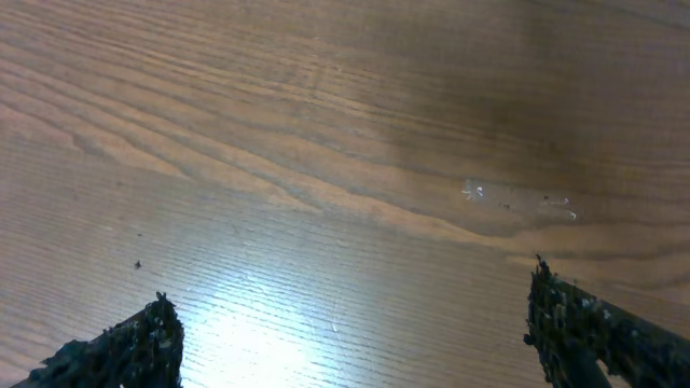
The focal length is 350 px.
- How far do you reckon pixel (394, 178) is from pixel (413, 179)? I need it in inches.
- 0.6 in
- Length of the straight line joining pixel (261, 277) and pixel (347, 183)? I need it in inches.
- 3.8 in
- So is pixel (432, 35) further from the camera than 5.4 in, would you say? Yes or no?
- Yes
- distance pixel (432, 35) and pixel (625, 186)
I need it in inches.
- 7.1 in
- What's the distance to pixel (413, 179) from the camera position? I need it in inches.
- 10.2 in
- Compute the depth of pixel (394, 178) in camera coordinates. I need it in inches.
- 10.3 in
